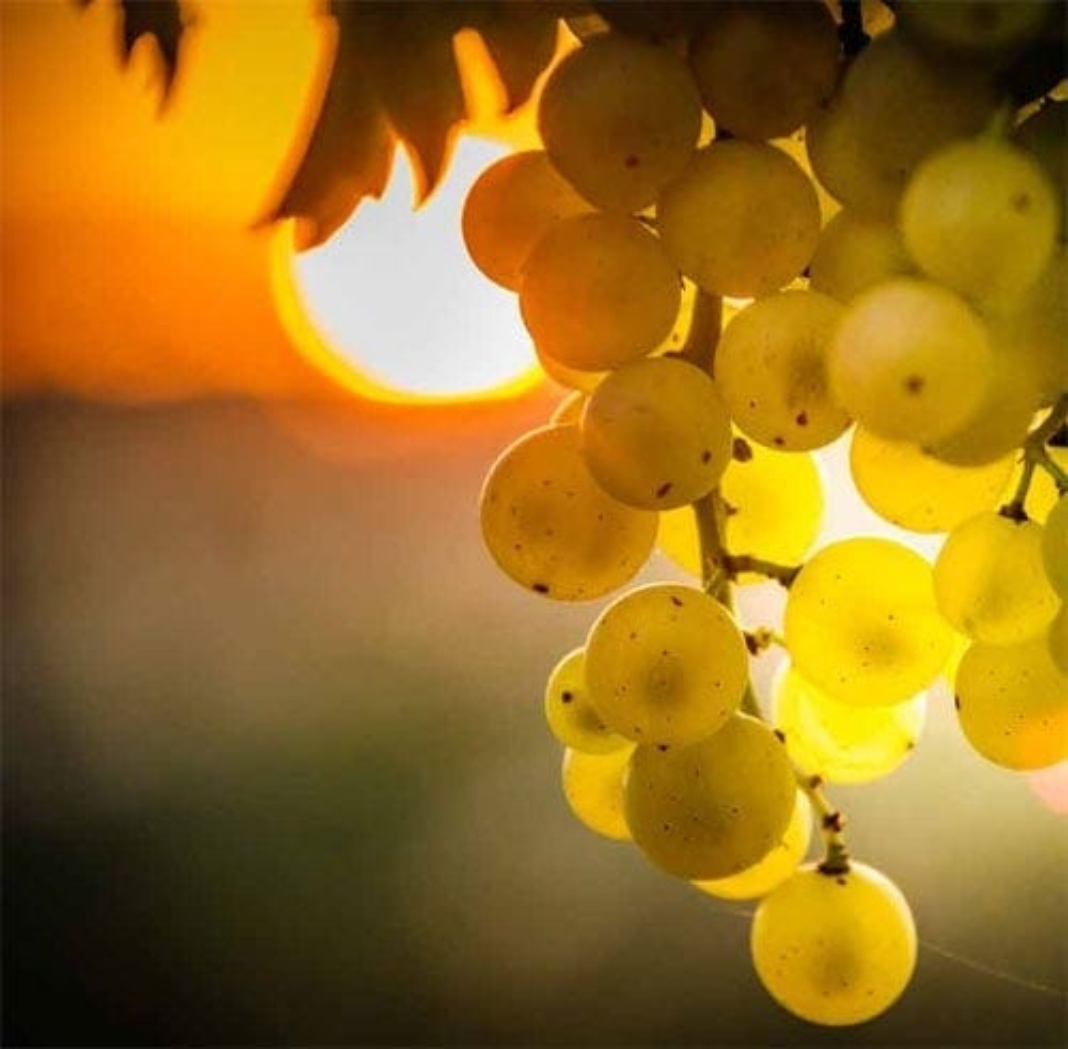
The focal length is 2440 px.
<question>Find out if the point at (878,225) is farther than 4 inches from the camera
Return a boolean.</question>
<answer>true</answer>
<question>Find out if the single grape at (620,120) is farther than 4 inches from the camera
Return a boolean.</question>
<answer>true</answer>
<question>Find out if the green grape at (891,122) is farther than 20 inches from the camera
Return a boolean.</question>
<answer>false</answer>
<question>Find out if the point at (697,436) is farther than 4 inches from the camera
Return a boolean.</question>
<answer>true</answer>
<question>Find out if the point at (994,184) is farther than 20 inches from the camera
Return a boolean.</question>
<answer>false</answer>
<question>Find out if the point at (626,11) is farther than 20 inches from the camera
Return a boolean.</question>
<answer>false</answer>
